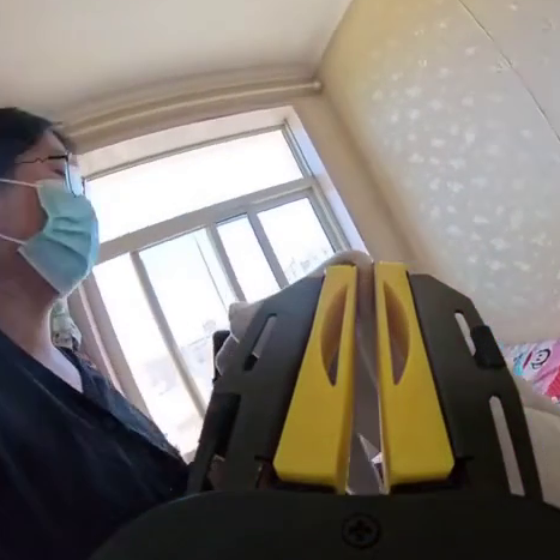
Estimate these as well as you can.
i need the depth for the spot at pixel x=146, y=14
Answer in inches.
55.9 in
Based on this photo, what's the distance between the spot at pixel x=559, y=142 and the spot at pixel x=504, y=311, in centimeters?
98.4 cm
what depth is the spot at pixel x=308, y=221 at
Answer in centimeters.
235.1 cm
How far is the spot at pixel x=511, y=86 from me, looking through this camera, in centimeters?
103.0 cm
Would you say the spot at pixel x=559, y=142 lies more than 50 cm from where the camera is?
yes
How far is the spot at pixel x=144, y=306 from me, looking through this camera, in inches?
78.7 in
